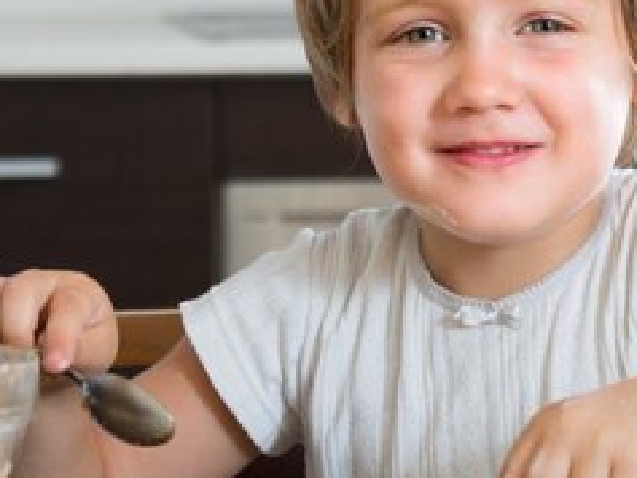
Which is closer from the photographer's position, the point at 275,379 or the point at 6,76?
the point at 275,379

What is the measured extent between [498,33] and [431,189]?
0.10 m

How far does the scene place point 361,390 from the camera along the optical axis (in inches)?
64.5

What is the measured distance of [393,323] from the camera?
1.64 meters

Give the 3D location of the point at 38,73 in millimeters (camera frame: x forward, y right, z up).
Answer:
(2810, -299, 177)

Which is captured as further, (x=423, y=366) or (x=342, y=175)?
(x=342, y=175)

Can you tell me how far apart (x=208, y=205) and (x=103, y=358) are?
1364 mm

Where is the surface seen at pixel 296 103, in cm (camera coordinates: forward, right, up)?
(283, -2, 15)

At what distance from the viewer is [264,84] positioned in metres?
2.82

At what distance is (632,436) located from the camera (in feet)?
3.68

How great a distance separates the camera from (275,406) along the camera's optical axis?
165cm

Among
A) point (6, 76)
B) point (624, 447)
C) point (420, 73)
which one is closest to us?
point (624, 447)

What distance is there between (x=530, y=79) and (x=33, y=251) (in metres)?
1.47

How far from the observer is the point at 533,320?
1605 millimetres

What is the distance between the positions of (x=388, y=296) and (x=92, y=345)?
0.24 metres

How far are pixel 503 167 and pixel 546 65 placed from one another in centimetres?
6

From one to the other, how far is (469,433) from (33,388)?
485 mm

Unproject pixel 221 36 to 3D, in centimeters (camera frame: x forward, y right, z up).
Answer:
(294, -11, 23)

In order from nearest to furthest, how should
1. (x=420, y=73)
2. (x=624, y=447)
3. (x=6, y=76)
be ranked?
(x=624, y=447) → (x=420, y=73) → (x=6, y=76)

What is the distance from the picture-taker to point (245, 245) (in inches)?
113

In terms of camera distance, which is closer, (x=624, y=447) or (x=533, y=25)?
(x=624, y=447)

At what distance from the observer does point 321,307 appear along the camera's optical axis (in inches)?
65.6

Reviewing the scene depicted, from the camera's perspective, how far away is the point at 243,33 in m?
3.00
